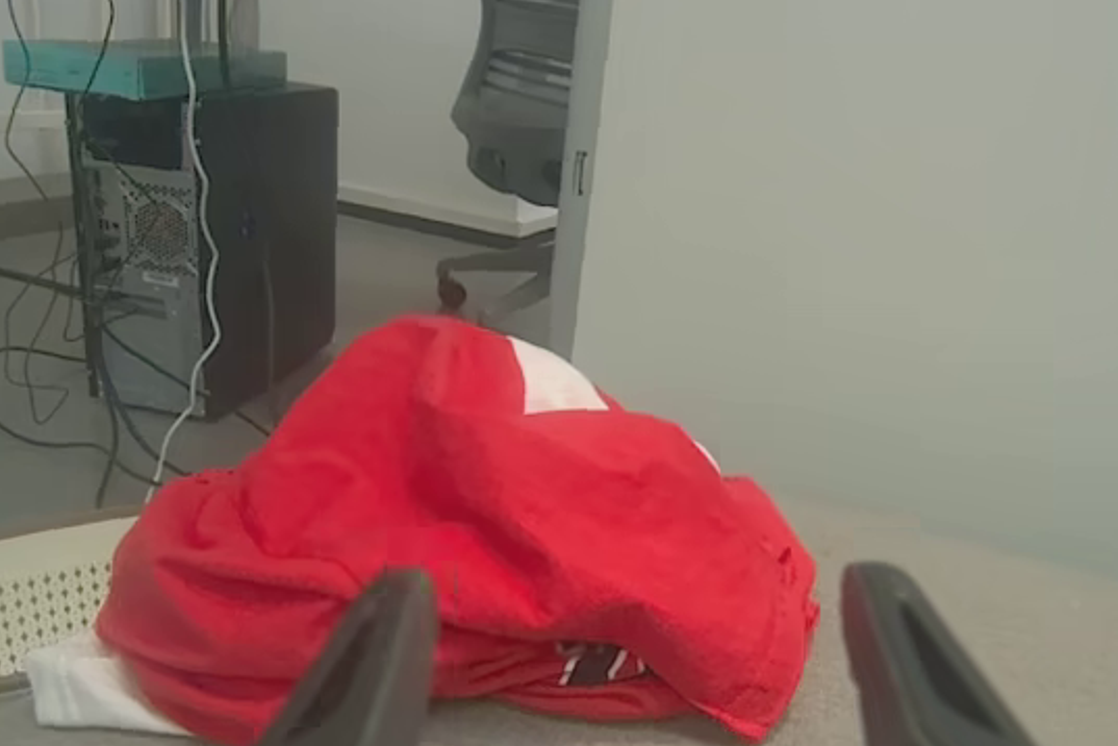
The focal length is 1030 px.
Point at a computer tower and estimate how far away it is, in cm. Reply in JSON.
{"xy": [250, 244], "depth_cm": 144.5}
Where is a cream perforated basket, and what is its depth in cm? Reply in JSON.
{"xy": [1, 594], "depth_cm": 87.7}
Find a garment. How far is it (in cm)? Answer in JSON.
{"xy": [454, 463], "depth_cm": 33.7}
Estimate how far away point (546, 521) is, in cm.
32.8
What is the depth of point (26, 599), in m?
0.89
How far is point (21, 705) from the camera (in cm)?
35.3
